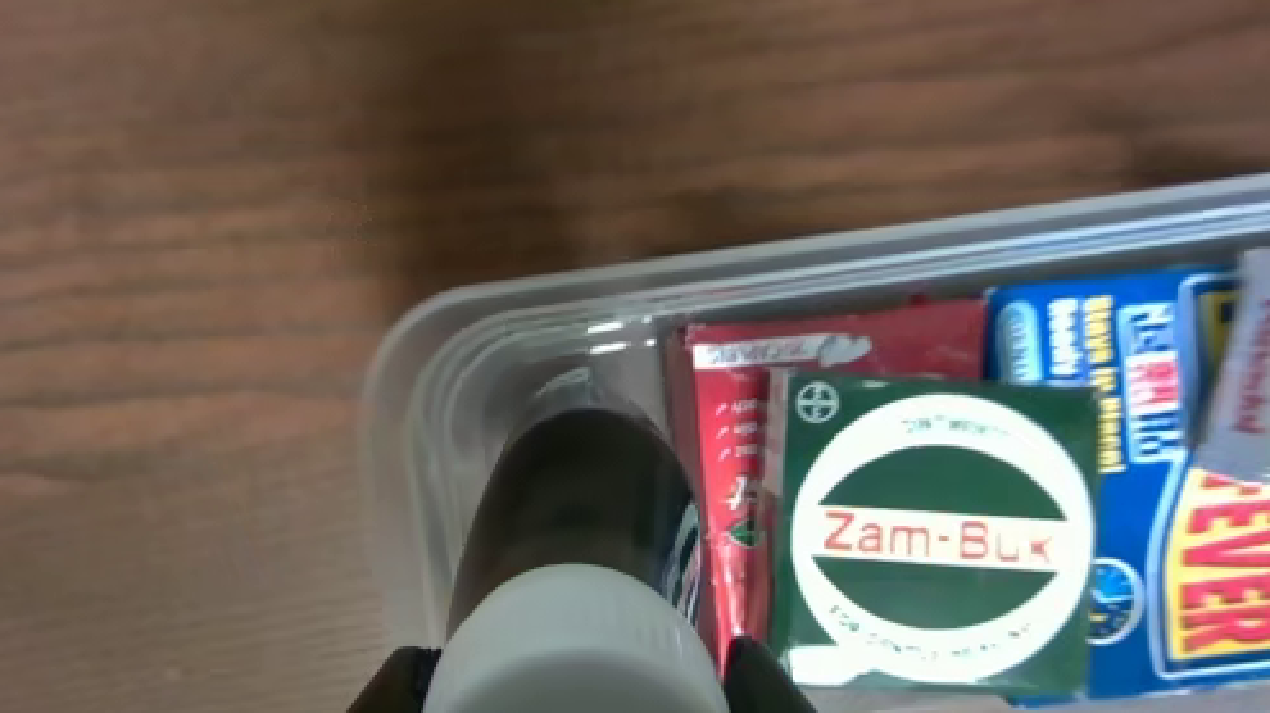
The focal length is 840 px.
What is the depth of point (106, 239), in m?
0.218
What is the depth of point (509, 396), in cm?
21.9
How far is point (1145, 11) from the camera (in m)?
0.222
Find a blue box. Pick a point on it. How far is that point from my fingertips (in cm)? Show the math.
Where the fingertips would meet: at (546, 689), depth ≈ 9.5 cm
Blue box: at (1209, 545), depth ≈ 19.6 cm
Forward = object depth - fingertip depth = 19.6 - 9.5 = 10.1 cm
Right of the fingertips ≈ 15.7 cm
Down from the fingertips ≈ 0.2 cm
Distance = √(forward² + right² + down²) = √(10.1² + 15.7² + 0.2²) = 18.7 cm
